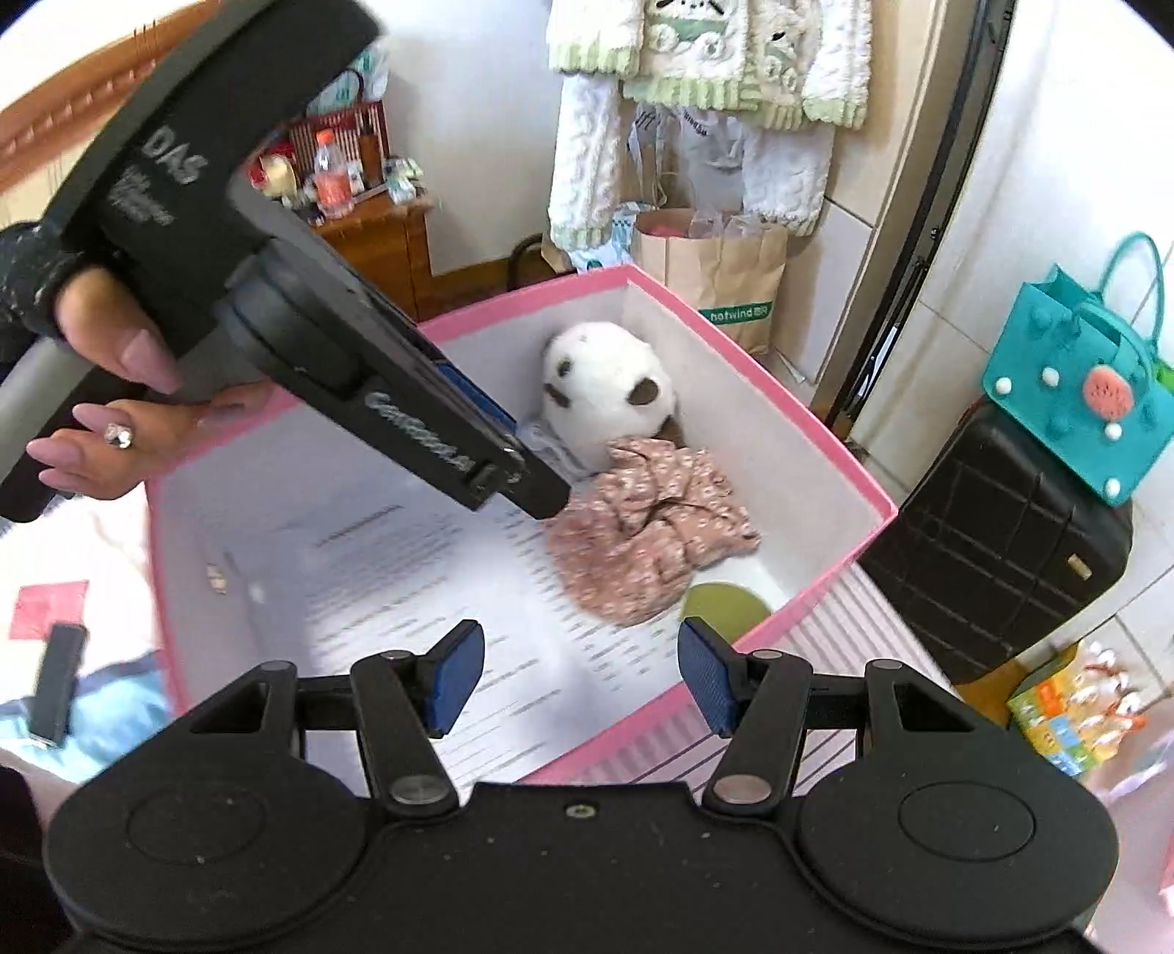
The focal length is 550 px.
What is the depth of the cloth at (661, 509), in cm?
29.5
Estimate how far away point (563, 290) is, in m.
0.28
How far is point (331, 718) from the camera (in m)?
0.08
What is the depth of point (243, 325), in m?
0.09
